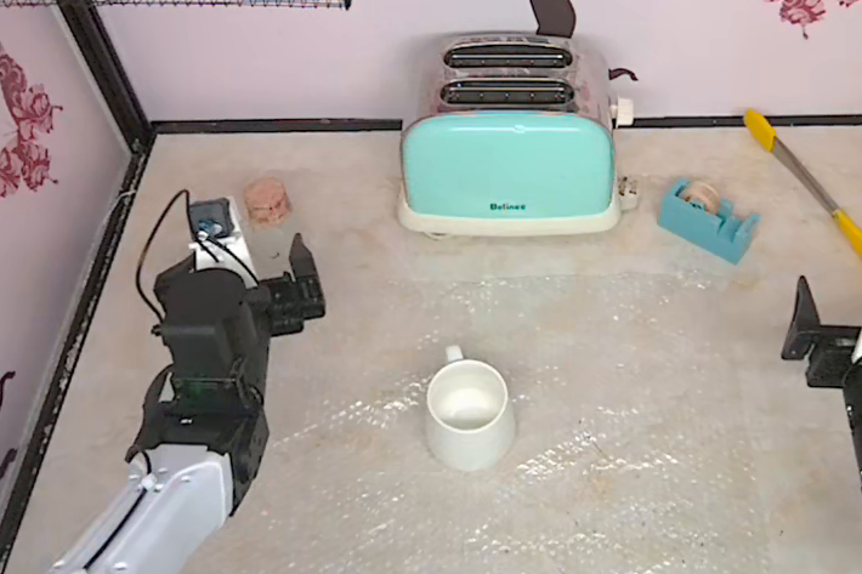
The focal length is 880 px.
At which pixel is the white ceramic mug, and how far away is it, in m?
(469, 422), 0.849 m
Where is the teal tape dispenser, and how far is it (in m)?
(696, 214), 1.072 m
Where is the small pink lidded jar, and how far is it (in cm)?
(268, 204), 100.2 cm
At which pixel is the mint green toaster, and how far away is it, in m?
(514, 132), 0.983 m
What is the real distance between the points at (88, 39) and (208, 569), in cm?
66.3
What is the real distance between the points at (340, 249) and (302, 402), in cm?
21.5
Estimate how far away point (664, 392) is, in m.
0.975
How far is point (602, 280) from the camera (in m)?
1.068
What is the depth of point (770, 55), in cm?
120.5
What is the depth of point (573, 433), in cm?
93.4
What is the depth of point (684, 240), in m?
1.102
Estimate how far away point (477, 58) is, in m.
1.069
